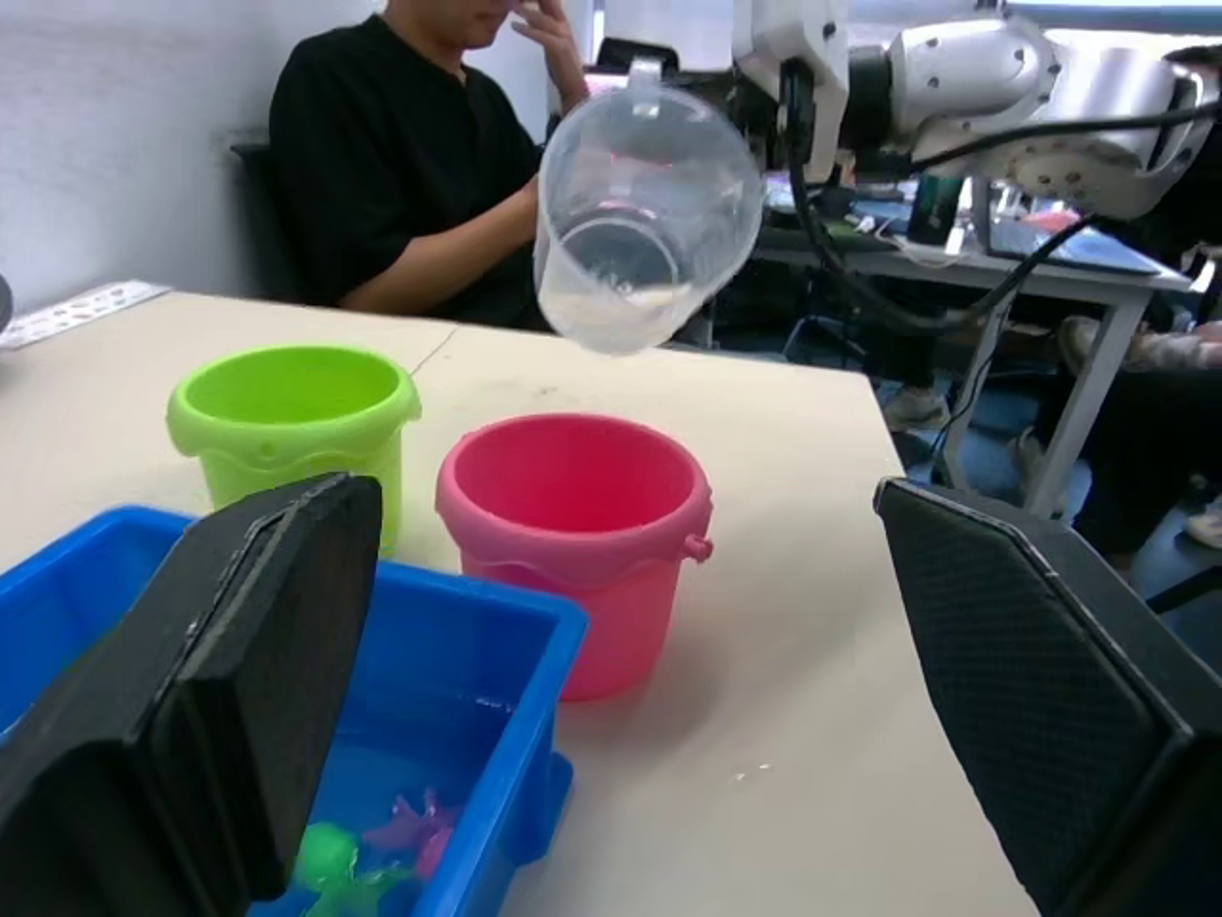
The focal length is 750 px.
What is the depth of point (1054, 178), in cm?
35.3
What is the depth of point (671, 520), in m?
0.30
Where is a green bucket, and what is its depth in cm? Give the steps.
Pixel: (302, 428)
Endpoints: (173, 397), (399, 459)
Apparent size = √((399 − 173)² + (459 − 397)²) = 234 px
True size ≈ 11.2 cm
Depth = focal length × true size ÷ apparent size = 750 × 11.2 ÷ 234 = 35.9 cm
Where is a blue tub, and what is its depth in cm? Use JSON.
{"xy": [464, 660], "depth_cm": 27.7}
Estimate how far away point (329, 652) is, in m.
0.08
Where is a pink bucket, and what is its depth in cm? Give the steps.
Pixel: (587, 507)
Endpoints: (505, 421), (667, 626)
Apparent size = √((667 − 505)² + (626 − 421)²) = 261 px
True size ≈ 12.4 cm
Depth = focal length × true size ÷ apparent size = 750 × 12.4 ÷ 261 = 35.6 cm
